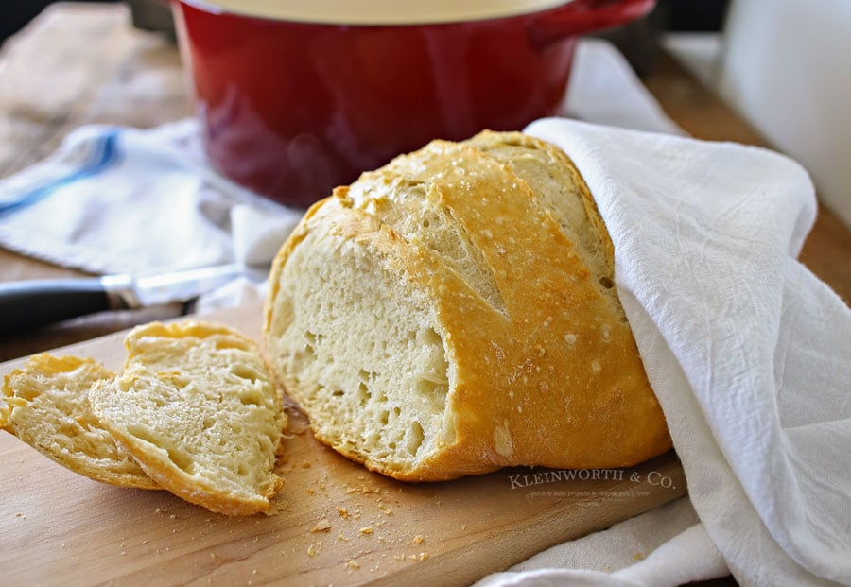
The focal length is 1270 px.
1. Can you tell how far pixel (x=529, y=440) is from the camera?
It's 0.536 metres away.
2. Between pixel (x=312, y=54) and pixel (x=739, y=282), which is further from where the shot was taken?
Pixel (x=312, y=54) lies farther out.
3. What's the z-distance of the crusty bread loaf seen at (x=461, y=319) from the camera?
The crusty bread loaf seen at (x=461, y=319) sits about 0.533 metres away.
4. At what distance from the camera does pixel (x=592, y=342) appear?
I'd estimate 0.542 metres.
5. What is the true 3D distance from pixel (x=592, y=342) to the crusty bread loaf seen at (x=461, y=319)?
~0.058 metres
